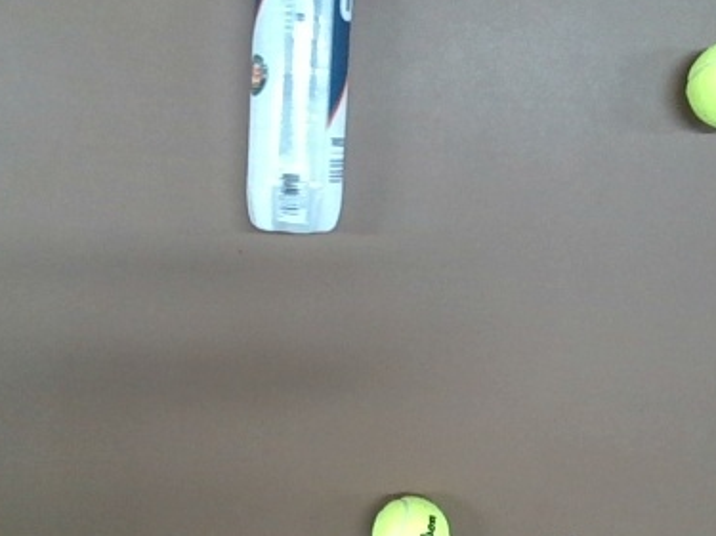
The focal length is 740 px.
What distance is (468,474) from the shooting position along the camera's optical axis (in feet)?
2.162

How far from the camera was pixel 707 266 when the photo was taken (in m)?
0.612

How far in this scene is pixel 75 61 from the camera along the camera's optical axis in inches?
24.01

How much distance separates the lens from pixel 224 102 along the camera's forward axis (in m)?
0.612

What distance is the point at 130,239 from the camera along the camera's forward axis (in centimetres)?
63.6

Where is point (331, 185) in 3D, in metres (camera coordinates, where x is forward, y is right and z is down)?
(0.570, -0.020, -0.063)

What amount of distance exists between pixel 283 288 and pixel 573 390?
267 millimetres

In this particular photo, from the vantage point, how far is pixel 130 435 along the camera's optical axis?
0.670 m

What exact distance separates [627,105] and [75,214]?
1.531ft

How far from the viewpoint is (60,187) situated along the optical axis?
630 millimetres

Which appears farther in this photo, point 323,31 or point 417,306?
point 417,306

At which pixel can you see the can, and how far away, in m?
(300, 84), 0.547 m

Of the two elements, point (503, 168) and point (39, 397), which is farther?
point (39, 397)

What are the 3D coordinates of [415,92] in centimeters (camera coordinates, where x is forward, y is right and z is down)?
(60.1, 4.7, -14.2)

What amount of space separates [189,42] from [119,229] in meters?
0.167

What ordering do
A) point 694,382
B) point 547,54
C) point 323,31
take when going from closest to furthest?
1. point 323,31
2. point 547,54
3. point 694,382

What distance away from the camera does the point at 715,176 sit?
0.597 meters

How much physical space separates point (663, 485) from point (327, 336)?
330 mm
